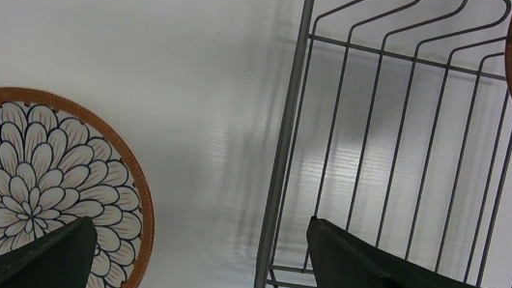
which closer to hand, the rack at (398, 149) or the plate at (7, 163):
the plate
